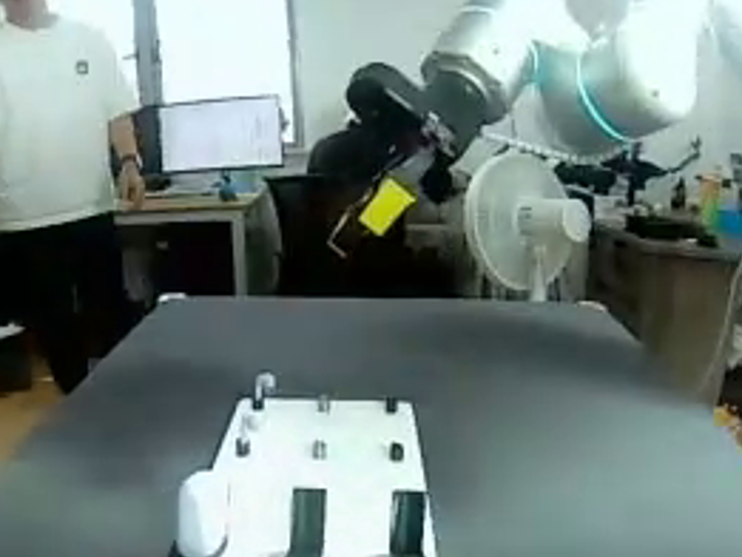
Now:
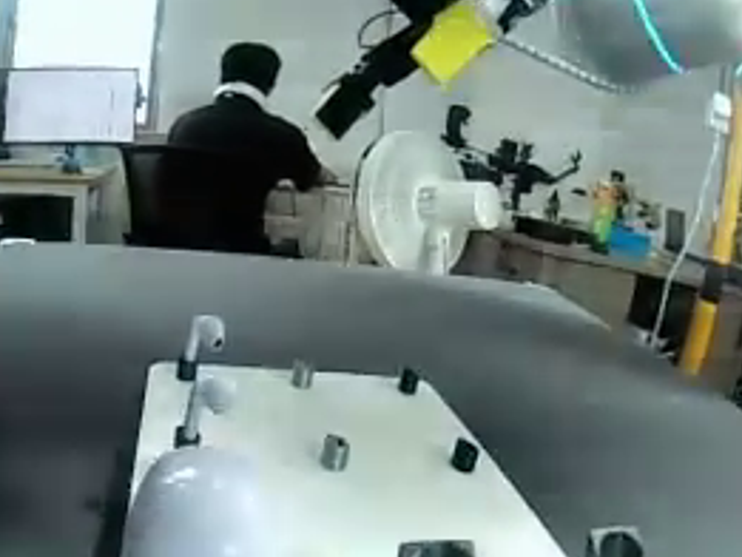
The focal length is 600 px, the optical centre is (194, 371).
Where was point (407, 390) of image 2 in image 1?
[391, 410]
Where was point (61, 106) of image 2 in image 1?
[212, 135]
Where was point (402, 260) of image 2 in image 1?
[507, 273]
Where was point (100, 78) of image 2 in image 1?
[244, 106]
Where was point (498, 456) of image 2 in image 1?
[427, 452]
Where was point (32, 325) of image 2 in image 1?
[176, 371]
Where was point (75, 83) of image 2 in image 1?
[221, 113]
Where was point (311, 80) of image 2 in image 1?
hidden
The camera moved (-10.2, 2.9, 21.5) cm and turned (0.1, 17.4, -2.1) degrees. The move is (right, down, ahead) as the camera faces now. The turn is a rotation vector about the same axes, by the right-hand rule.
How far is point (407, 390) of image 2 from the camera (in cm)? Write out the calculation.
In image 1: (391, 410)
Lens distortion: too large to triangulate
Estimated depth ≈ 30.8 cm
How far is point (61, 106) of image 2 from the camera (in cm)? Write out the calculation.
In image 1: (212, 135)
Lens distortion: too large to triangulate
Estimated depth ≈ 227.9 cm
